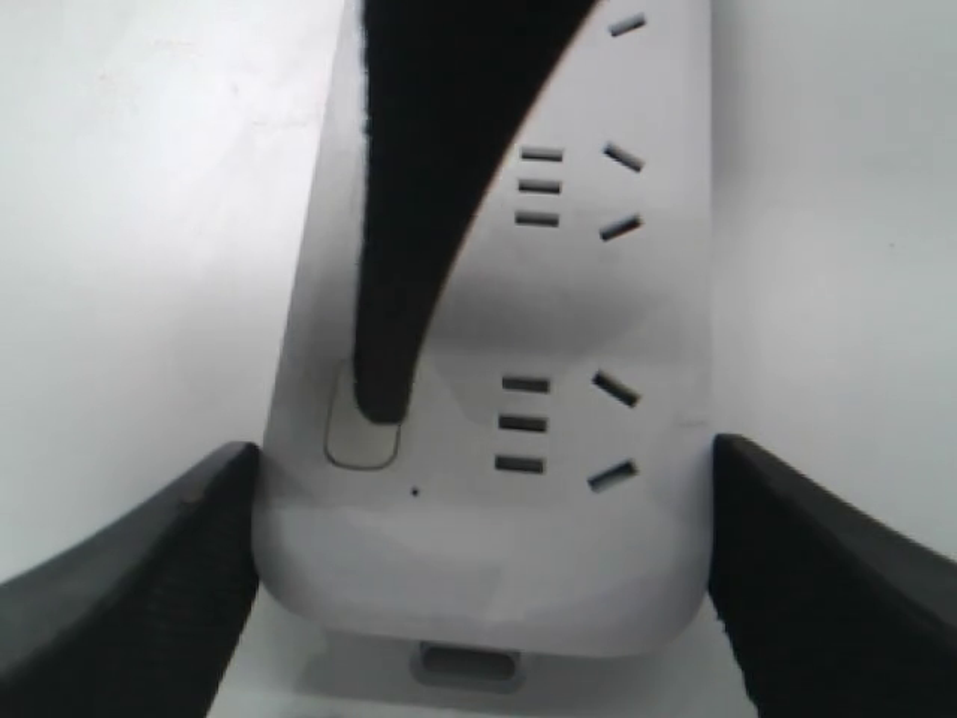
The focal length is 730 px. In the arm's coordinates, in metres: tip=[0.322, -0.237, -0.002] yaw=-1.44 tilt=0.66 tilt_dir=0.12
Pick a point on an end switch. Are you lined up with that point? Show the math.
End switch: at (359, 442)
Going straight down, the gripper lands at: (486, 522)
Offset right in the image ≈ -0.018 m
Offset up in the image ≈ 0.010 m
Image right, in the arm's axes = (cos(yaw), sin(yaw)) = (cos(-1.44), sin(-1.44)) = (0.130, -0.991)
Image up, in the arm's axes = (-sin(yaw), cos(yaw)) = (0.991, 0.130)
Move = offset right × image right + offset up × image up = -0.018 × (0.130, -0.991) + 0.010 × (0.991, 0.130) = (0.008, 0.019) m
Target = tip + move = (0.322, -0.237) + (0.008, 0.019) = (0.330, -0.218) m
Length of the move = √(0.008² + 0.019²) = 0.021 m
Lined up (within 0.02 m)? 0.021 ≥ 0.02, so no
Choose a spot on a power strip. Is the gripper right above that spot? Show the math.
Power strip: at (597, 301)
Going straight down, the gripper lands at: (486, 522)
Offset right in the image ≈ 0.016 m
Offset up in the image ≈ 0.031 m
Image right, in the arm's axes = (cos(yaw), sin(yaw)) = (cos(-1.44), sin(-1.44)) = (0.130, -0.991)
Image up, in the arm's axes = (-sin(yaw), cos(yaw)) = (0.991, 0.130)
Move = offset right × image right + offset up × image up = 0.016 × (0.130, -0.991) + 0.031 × (0.991, 0.130) = (0.033, -0.012) m
Target = tip + move = (0.322, -0.237) + (0.033, -0.012) = (0.355, -0.249) m
Length of the move = √(0.033² + (-0.012)²) = 0.035 m
Lined up (within 0.02 m)? 0.035 ≥ 0.02, so no
